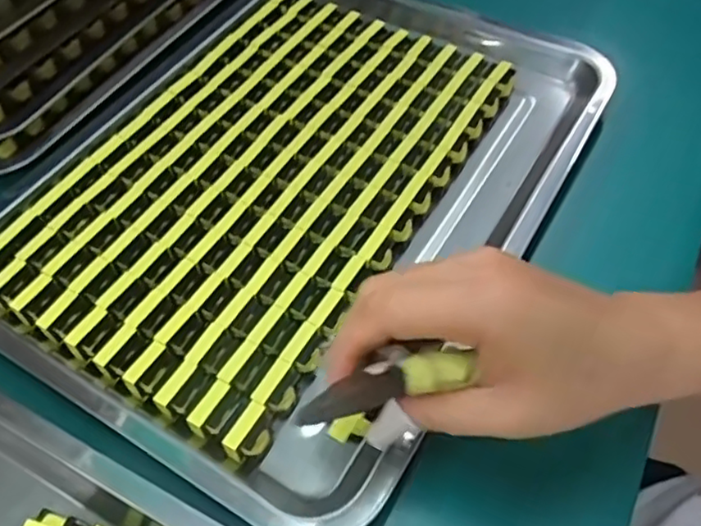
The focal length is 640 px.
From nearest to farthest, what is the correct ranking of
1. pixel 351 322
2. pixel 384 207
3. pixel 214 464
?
pixel 351 322 → pixel 214 464 → pixel 384 207

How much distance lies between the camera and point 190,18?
523 mm

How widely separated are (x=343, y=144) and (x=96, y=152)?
0.16m

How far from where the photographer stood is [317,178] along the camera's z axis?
40.1 centimetres

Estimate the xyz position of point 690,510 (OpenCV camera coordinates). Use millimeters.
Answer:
(196, 143, 373)

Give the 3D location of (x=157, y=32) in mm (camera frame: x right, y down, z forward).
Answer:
(-154, -183, 503)

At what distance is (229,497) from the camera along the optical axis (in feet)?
0.93

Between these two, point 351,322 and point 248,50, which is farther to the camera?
point 248,50

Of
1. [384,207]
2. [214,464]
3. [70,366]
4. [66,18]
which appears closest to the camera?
[214,464]

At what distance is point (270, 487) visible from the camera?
29.8 centimetres

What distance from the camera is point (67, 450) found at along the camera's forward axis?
0.29 meters

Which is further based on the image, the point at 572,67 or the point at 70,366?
the point at 572,67

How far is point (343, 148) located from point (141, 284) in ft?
0.50

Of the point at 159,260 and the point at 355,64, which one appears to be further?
the point at 355,64

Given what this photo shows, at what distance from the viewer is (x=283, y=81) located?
0.45 metres

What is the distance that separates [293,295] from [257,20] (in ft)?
0.86

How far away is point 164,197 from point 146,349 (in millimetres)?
108

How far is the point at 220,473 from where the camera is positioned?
289mm

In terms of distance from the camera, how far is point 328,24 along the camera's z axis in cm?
48.9

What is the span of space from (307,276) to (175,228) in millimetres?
86

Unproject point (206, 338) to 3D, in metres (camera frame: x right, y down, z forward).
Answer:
(-0.073, 0.038, 0.324)

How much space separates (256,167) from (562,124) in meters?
0.23

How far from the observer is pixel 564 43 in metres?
0.47
